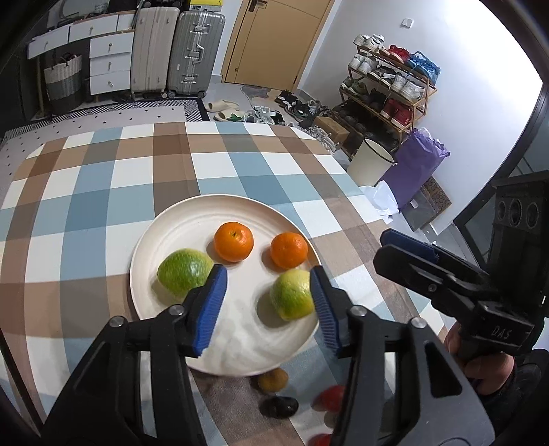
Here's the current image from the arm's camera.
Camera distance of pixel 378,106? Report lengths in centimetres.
The range from the camera to pixel 378,106 is 139.5 centimetres.
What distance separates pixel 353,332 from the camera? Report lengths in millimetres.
Relative to the camera, pixel 353,332 sits at a depth of 68 millimetres.
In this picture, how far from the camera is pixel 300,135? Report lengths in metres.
In camera coordinates, pixel 300,135 has a depth of 0.563 metres.
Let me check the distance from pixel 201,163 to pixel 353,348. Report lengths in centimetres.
Going straight from pixel 201,163 to pixel 353,348 covers 36.4 centimetres.
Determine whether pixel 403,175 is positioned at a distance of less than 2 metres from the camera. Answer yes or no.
Yes.
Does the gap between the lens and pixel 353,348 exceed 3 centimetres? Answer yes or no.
Yes.
